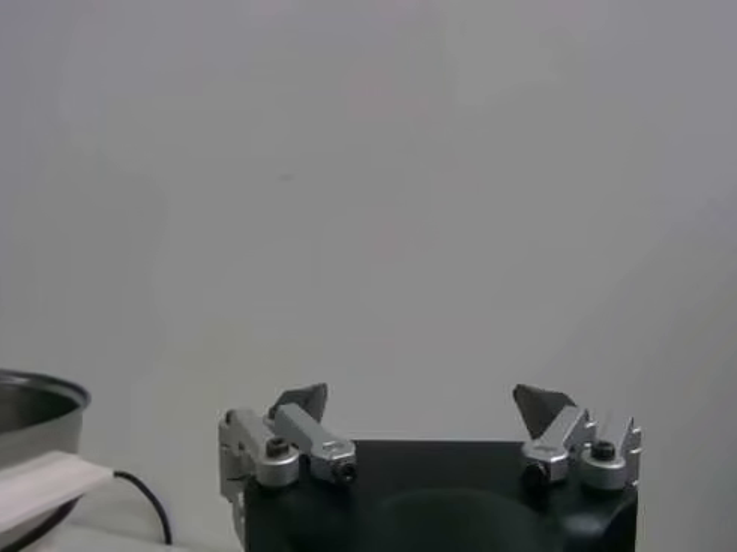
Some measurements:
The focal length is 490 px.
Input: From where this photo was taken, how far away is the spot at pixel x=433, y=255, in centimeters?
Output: The camera is 55.1 centimeters from the spot at pixel x=433, y=255.
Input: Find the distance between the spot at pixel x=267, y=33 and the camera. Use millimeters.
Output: The depth is 637 millimeters.
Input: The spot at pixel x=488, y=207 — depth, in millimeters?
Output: Around 529 millimeters.
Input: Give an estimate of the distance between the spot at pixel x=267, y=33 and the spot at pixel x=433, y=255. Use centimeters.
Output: Around 36.1 centimeters.
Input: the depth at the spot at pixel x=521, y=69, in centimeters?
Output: The camera is 52.6 centimeters from the spot at pixel x=521, y=69.
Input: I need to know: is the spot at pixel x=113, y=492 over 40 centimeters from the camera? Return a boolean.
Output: true
